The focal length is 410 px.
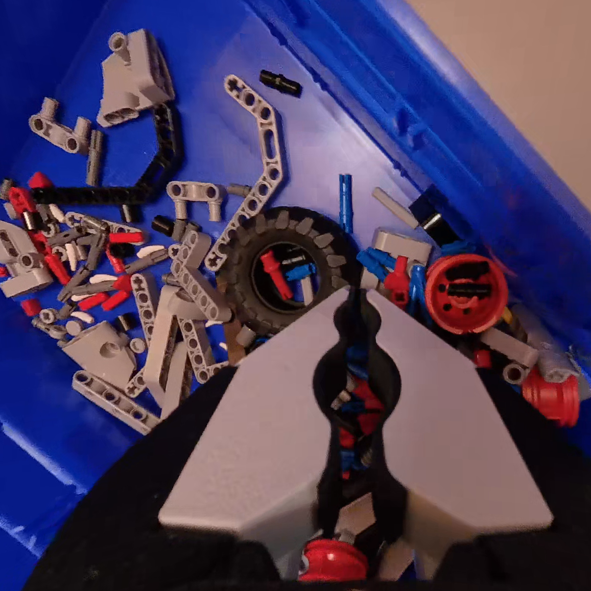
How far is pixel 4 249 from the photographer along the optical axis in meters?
0.226

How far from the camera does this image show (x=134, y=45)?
0.596ft

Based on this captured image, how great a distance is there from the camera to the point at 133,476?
74 mm

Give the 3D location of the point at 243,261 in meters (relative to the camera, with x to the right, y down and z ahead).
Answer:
(-0.019, -0.013, 0.172)

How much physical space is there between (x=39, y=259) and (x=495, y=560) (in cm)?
22.6

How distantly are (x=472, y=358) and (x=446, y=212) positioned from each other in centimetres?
5.6

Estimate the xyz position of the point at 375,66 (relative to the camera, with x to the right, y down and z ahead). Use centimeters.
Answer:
(1.9, -5.2, 9.7)

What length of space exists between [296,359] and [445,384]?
3.5 centimetres

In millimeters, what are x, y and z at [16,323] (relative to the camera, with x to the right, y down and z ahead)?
(-135, 16, 230)

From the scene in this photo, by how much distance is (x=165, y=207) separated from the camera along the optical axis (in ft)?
0.676

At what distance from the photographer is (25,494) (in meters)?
0.177

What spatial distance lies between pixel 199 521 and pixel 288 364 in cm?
4.1

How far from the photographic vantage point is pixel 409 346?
10.0 centimetres

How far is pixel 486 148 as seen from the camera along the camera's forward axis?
0.078 metres

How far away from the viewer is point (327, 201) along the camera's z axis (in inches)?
7.20

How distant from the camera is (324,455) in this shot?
7.3 cm

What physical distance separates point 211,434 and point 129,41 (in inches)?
6.59
